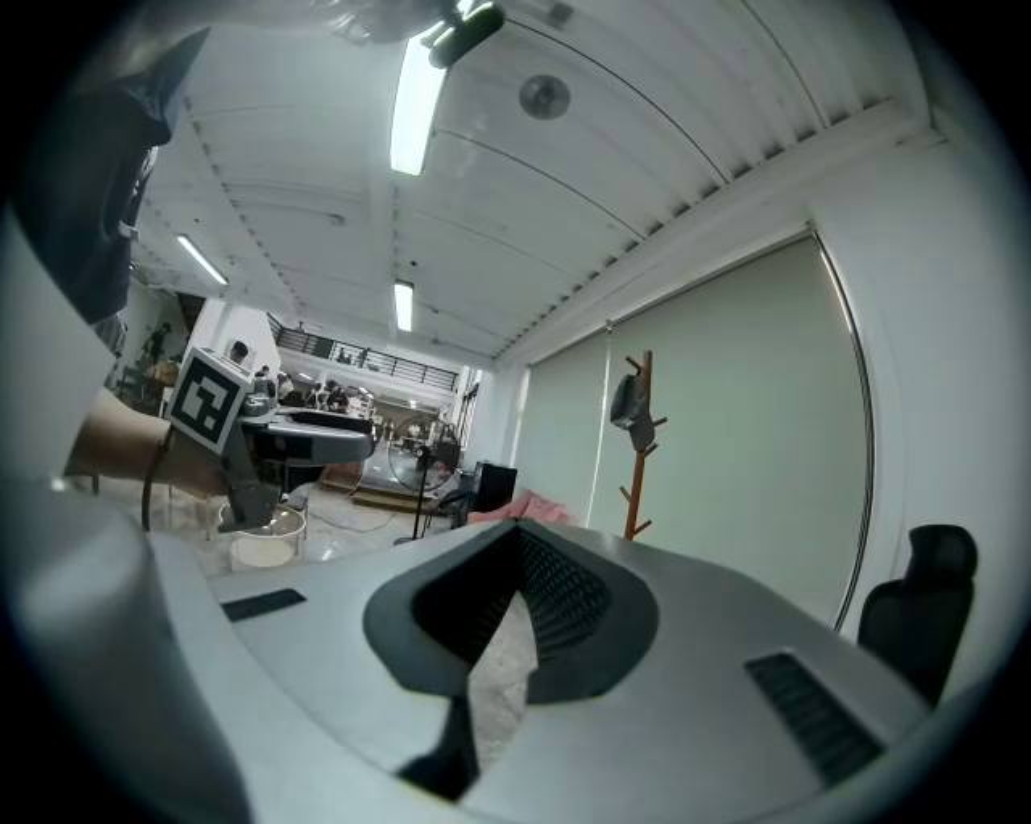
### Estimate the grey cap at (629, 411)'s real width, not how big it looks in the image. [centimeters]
13.9 centimeters.

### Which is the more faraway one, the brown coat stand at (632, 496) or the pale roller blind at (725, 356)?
The pale roller blind.

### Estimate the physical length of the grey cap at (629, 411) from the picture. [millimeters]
269 millimeters.

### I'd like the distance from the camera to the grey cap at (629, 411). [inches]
32.9 inches.

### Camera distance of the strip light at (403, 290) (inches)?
84.4 inches.

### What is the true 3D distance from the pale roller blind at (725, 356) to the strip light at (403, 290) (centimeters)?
267.4 centimeters.

